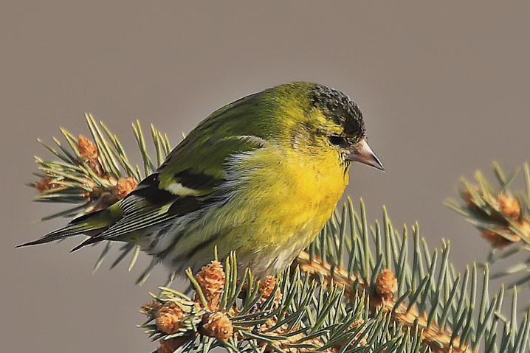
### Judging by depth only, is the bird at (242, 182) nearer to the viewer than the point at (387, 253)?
no

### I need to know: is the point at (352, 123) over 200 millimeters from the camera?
yes

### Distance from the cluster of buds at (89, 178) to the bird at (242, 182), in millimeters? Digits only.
59

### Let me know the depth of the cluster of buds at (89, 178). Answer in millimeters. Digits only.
346

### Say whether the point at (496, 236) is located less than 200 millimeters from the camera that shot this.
no

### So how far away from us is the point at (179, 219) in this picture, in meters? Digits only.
0.39

